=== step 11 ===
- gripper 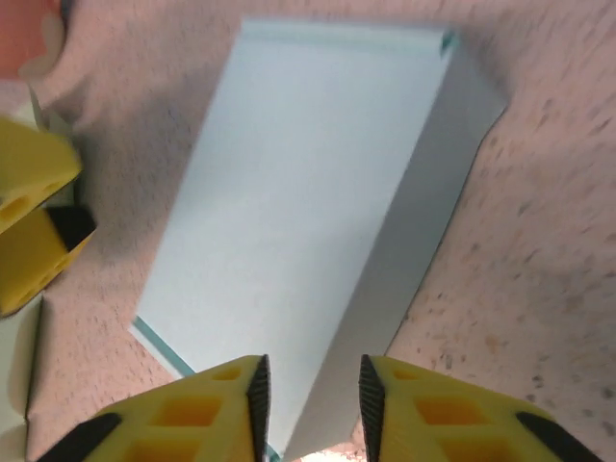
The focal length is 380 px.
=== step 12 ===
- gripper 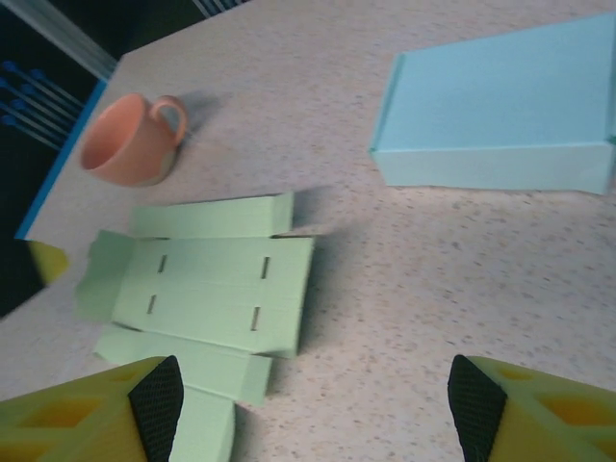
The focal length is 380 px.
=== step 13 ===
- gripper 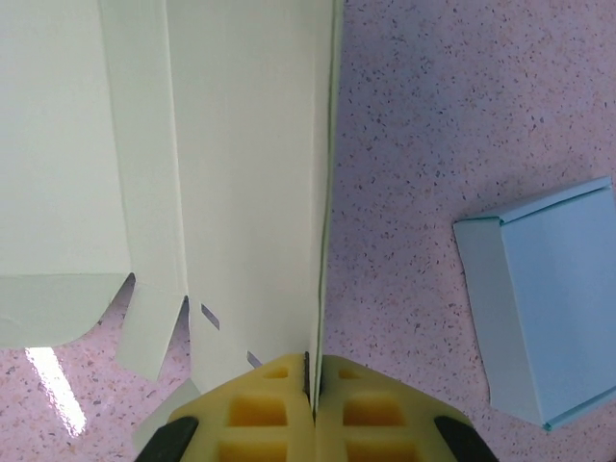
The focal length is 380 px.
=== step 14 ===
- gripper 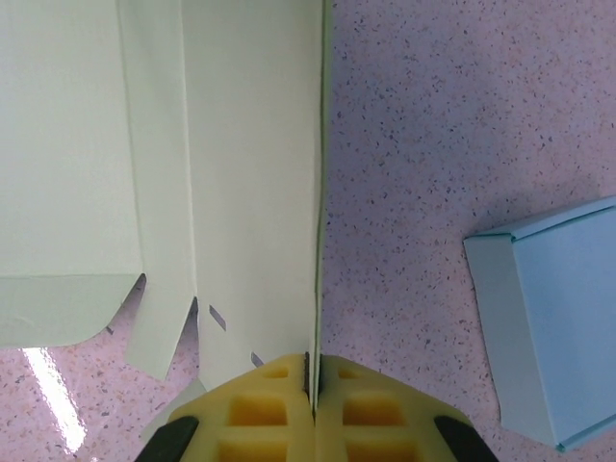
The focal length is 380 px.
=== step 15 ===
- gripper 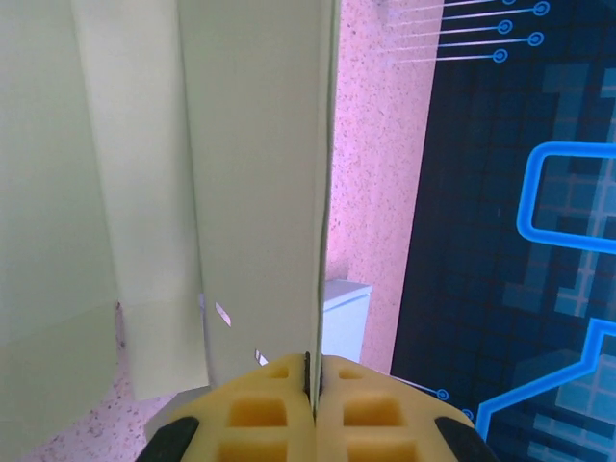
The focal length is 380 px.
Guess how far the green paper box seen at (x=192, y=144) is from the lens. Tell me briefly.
Around 6.9 in.
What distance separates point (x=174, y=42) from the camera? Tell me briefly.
The depth is 6.7 in.
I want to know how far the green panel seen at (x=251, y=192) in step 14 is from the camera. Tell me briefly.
The camera is 4.3 in from the green panel seen at (x=251, y=192) in step 14.
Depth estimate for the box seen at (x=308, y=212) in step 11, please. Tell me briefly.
Estimated at 5.2 in.
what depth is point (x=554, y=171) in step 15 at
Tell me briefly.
Approximately 19.2 in.
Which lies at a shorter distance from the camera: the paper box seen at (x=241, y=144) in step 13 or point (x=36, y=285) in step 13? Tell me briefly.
the paper box seen at (x=241, y=144) in step 13
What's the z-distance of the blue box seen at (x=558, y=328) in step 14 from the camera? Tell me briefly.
About 9.8 in.
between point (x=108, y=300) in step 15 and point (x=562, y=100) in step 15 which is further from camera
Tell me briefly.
Point (x=562, y=100) in step 15 is more distant.
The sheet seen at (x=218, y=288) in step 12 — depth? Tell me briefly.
I'd say 14.4 in.
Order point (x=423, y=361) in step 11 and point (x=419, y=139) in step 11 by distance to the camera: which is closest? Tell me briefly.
Point (x=419, y=139) in step 11, I think.
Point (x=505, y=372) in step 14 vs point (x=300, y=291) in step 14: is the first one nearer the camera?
no
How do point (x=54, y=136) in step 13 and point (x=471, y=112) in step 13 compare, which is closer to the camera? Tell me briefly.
Going with point (x=54, y=136) in step 13.
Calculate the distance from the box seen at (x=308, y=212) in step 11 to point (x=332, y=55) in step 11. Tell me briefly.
It comes to 2.3 in.
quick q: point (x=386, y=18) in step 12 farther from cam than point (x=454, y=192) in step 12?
yes
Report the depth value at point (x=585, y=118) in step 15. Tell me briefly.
18.4 in, roughly.
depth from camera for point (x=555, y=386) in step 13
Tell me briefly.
Roughly 10.0 in.
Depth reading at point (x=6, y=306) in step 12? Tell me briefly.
Looks like 9.6 in.
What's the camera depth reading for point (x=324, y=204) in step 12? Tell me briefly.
13.5 in, roughly.
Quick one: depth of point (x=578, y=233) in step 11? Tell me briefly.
Close to 4.8 in.
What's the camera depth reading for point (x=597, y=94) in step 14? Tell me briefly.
Approximately 12.5 in.
